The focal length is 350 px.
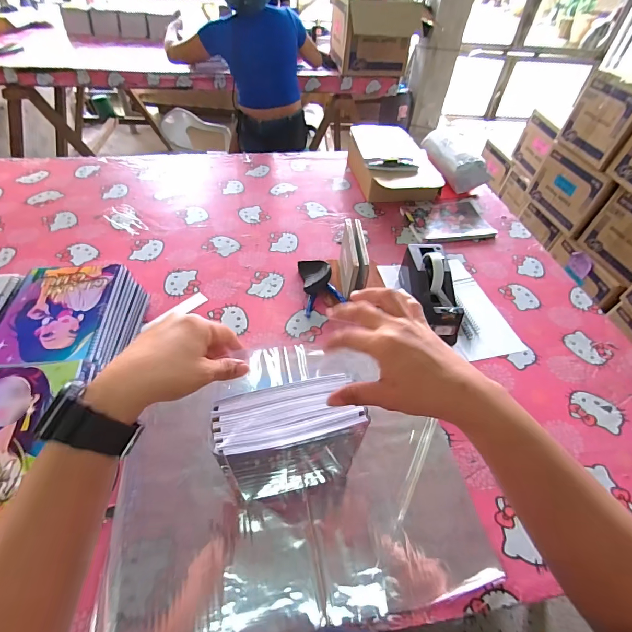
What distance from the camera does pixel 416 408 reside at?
26.7 centimetres

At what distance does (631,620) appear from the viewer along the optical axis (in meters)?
0.230

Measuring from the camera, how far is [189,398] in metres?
0.547

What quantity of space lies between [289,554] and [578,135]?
200.5 cm

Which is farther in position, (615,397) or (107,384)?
(615,397)

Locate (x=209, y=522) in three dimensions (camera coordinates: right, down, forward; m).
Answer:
(-0.143, 0.278, 0.470)

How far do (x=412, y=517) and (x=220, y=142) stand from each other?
8.260 ft

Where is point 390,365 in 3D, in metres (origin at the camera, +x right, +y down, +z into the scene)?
(0.058, 0.039, 0.274)

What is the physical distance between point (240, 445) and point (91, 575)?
0.280 m

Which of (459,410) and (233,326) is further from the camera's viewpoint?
(233,326)

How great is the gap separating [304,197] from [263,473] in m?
0.761

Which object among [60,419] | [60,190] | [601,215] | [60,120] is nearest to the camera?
[60,419]

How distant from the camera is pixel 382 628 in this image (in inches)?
16.23

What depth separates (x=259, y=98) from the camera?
1530mm

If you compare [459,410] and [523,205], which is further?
[523,205]

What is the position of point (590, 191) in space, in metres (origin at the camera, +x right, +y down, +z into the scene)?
(1.228, -0.556, 1.559)

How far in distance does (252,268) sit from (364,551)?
0.577 meters

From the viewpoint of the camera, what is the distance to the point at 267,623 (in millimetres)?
406

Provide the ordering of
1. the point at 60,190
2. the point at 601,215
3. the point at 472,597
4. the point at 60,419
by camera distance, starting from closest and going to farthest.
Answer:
the point at 60,419 < the point at 472,597 < the point at 60,190 < the point at 601,215

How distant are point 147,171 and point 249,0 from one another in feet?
2.596

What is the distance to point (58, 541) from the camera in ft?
0.735

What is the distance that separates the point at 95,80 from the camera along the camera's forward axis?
169.7 centimetres

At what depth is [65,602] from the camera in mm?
228
